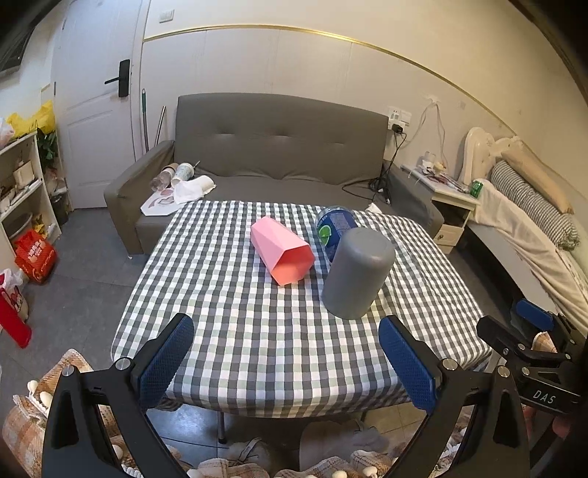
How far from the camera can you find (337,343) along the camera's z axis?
246 millimetres

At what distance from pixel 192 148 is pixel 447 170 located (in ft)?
5.638

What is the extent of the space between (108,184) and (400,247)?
1.775 m

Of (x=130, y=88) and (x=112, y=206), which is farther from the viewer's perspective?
(x=130, y=88)

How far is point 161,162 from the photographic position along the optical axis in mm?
955

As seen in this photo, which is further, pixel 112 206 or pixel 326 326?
pixel 112 206

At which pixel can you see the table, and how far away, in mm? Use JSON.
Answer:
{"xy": [227, 331], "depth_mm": 244}

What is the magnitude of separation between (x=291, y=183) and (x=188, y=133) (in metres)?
0.616

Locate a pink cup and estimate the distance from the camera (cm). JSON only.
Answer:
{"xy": [281, 249], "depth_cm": 27.9}

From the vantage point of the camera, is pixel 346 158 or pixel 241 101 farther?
pixel 346 158

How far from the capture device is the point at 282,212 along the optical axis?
1.531 ft

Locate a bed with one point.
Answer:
[530, 221]

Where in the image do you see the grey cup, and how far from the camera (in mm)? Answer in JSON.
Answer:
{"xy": [357, 272], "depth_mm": 232}

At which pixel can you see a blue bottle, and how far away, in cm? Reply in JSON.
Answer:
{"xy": [335, 229], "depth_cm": 33.1}

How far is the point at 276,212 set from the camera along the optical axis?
465mm

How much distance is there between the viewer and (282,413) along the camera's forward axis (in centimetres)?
19.8

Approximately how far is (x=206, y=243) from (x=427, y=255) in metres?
0.439

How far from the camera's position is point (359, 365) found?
22.5 centimetres

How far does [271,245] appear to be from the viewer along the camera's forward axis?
29.5 cm

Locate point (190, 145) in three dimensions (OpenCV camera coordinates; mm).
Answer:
(-500, -564, 1024)

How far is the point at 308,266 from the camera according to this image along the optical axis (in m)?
0.320

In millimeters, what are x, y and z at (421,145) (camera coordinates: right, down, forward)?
(908, -716, 1194)
